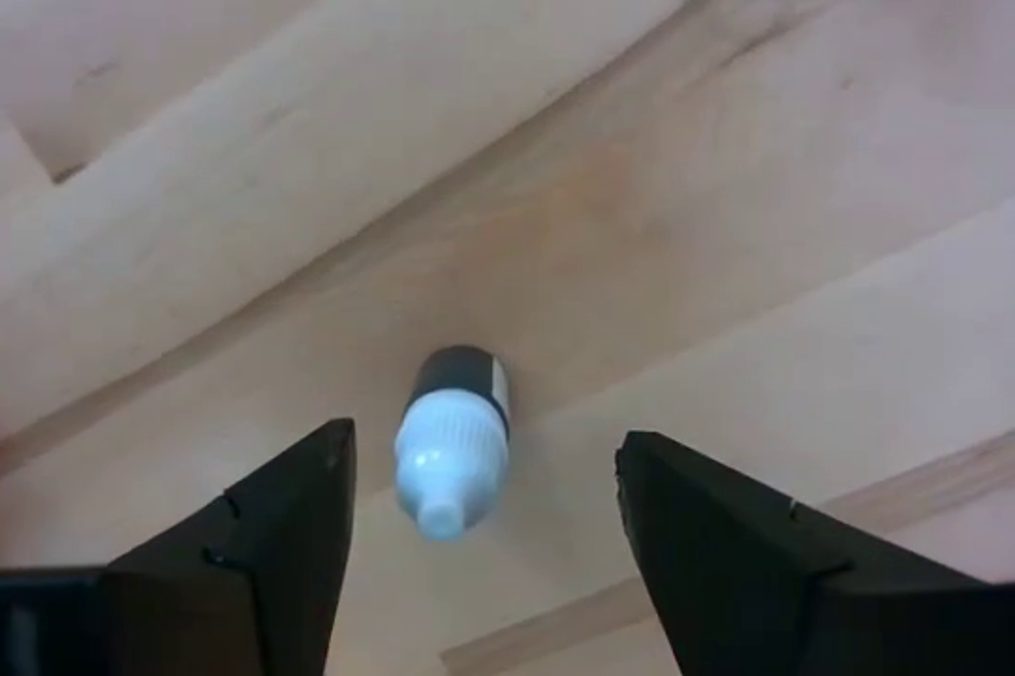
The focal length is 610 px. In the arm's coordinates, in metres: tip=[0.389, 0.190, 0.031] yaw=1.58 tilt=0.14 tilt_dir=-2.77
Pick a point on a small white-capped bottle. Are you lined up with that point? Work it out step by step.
Small white-capped bottle: pixel (452, 436)
Going straight down, the gripper lands at: (494, 450)
Offset right in the image ≈ -0.007 m
Offset up in the image ≈ 0.003 m
Image right, in the arm's axes = (cos(yaw), sin(yaw)) = (cos(1.58), sin(1.58)) = (-0.009, 1.000)
Image up, in the arm's axes = (-sin(yaw), cos(yaw)) = (-1.000, -0.009)
Move = offset right * image right + offset up * image up = -0.007 * (-0.009, 1.000) + 0.003 * (-1.000, -0.009) = (-0.003, -0.007) m
New position = tip + move = (0.389, 0.190) + (-0.003, -0.007) = (0.386, 0.183) m
Distance to move = sqrt((-0.003)^2 + (-0.007)^2) = 0.008 m
Lined up (within 0.02 m)? 0.008 < 0.02, so yes
